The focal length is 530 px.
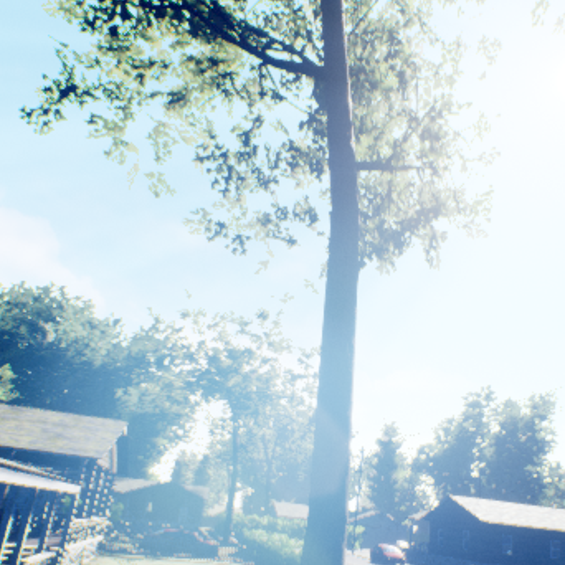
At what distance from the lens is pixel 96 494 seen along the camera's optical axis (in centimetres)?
2507

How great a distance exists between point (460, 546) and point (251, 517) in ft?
108

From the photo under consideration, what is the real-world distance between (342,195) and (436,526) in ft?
159

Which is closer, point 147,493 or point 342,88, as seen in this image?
point 342,88

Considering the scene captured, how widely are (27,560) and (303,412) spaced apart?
36675mm

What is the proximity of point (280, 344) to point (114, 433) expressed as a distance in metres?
30.0

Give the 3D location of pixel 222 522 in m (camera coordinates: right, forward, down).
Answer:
(-7.75, 66.84, 31.68)

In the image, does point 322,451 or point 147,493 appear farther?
point 147,493

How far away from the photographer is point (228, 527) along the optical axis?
49424 millimetres

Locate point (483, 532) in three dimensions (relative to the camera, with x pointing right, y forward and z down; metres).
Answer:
(17.06, 40.21, 21.30)

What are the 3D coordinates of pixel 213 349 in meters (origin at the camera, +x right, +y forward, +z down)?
(-6.35, 52.85, 6.93)

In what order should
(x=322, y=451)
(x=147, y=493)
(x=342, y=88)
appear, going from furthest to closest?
1. (x=147, y=493)
2. (x=342, y=88)
3. (x=322, y=451)

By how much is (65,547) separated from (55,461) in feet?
24.6

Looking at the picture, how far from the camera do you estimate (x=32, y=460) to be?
27.3 m

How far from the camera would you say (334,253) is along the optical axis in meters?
9.27

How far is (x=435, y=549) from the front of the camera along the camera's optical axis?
47.1 metres

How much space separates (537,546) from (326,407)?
44133 millimetres

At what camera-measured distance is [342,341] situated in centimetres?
861

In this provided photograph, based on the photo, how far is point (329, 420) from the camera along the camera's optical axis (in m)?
8.11

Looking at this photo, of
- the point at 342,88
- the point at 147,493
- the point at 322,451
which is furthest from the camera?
the point at 147,493

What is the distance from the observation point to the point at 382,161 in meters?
12.3

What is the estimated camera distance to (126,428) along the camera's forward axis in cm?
2685
